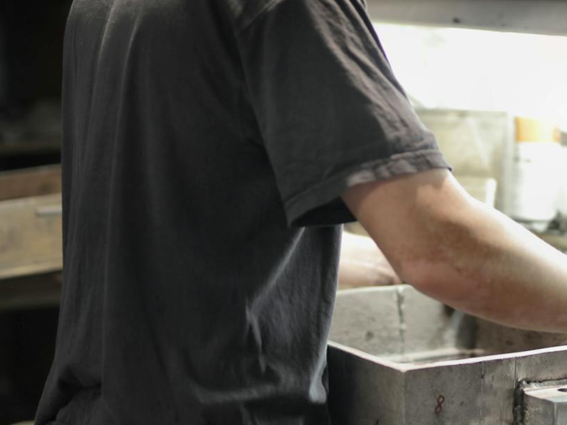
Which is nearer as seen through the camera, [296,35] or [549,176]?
[296,35]

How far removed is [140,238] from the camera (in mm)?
1266

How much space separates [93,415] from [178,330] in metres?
0.15

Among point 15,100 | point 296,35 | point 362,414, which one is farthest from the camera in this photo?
point 15,100

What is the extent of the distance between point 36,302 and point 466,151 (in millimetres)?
1756

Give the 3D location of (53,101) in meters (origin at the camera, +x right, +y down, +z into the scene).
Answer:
(-0.67, -0.33, 3.97)

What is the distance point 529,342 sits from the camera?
174 cm

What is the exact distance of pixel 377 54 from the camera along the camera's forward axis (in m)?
1.17

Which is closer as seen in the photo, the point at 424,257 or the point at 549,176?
the point at 424,257

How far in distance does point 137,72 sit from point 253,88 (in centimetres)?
12

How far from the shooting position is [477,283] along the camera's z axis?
1.19 metres

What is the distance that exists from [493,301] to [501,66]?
1000mm

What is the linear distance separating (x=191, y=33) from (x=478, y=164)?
1150 mm

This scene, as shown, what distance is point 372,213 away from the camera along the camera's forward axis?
3.74 ft

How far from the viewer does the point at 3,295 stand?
12.2ft

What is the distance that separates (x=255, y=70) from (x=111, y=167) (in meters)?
0.20

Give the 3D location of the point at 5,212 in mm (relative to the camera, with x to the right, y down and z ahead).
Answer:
(-528, -1, 2589)

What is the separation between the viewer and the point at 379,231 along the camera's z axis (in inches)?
45.4

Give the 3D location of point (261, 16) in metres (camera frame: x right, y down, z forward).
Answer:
(-0.02, -0.17, 1.15)

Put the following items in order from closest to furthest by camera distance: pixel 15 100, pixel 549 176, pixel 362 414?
pixel 362 414, pixel 549 176, pixel 15 100

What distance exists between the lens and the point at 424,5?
208 cm

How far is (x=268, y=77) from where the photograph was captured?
1.15 m
